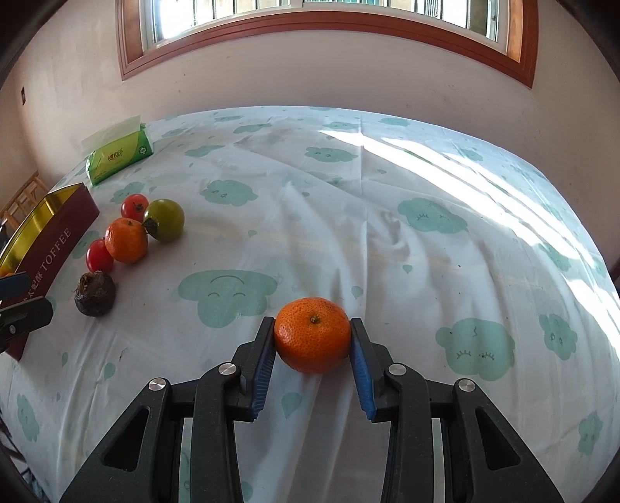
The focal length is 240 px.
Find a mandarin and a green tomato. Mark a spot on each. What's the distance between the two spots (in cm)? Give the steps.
Mandarin: pixel (310, 329), depth ~ 10.0 cm
Green tomato: pixel (164, 217), depth ~ 15.9 cm
Gap across the image ~ 13.1 cm
Depth gap = 15.9 - 10.0 = 5.9 cm
Total distance = sqrt(gap across the image**2 + depth gap**2) = sqrt(13.1**2 + 5.9**2) = 14.4 cm
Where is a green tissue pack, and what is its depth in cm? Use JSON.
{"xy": [117, 161], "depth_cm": 28.1}
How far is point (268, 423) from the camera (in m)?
0.10
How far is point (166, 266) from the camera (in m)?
0.16
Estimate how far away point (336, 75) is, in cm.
53.6
